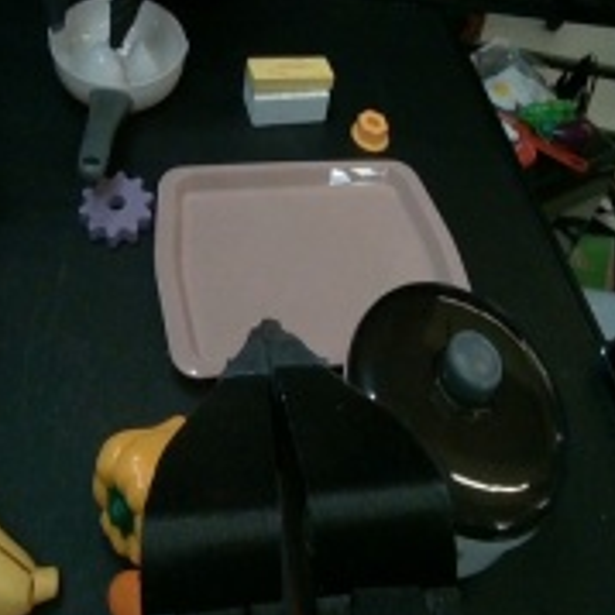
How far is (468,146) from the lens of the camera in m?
0.535

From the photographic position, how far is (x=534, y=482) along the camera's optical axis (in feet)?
0.827

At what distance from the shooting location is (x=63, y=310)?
0.354 m

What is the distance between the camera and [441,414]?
257mm

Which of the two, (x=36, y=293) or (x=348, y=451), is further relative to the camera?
(x=36, y=293)

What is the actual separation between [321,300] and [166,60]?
0.779 ft

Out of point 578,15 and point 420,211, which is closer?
point 420,211

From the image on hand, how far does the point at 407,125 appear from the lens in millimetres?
535

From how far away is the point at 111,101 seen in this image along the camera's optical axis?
1.385 feet

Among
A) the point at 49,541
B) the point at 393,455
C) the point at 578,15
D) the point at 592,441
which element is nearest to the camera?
the point at 393,455

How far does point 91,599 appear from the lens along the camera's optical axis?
0.893ft

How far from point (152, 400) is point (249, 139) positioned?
0.221m

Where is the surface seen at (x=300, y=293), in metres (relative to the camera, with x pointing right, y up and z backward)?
(-0.006, 0.008, -0.401)

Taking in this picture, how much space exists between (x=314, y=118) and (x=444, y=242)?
0.508ft

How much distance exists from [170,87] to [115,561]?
314 mm

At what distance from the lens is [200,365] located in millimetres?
344

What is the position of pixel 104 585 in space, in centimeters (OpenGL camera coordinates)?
(-10.6, -10.9, -27.6)

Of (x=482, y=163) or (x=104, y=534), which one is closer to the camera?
(x=104, y=534)

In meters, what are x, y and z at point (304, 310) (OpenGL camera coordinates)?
(-0.003, -0.002, -0.394)

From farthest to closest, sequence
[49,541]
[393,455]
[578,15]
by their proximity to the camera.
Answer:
1. [578,15]
2. [49,541]
3. [393,455]

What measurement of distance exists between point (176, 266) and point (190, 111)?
0.151 m

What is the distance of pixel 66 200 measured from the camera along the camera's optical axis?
1.320ft

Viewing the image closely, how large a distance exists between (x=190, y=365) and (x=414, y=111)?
12.83 inches
